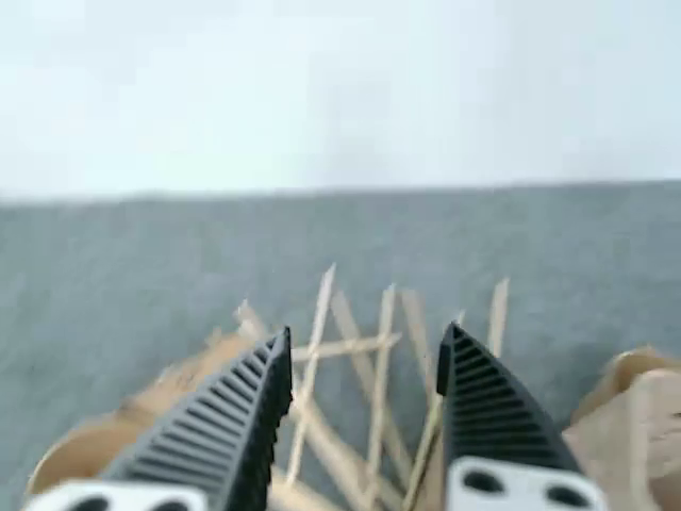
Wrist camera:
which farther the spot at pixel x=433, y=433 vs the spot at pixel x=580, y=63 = spot at pixel x=580, y=63
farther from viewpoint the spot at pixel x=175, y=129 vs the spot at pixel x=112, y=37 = spot at pixel x=175, y=129
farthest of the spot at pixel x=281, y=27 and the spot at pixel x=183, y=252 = spot at pixel x=183, y=252
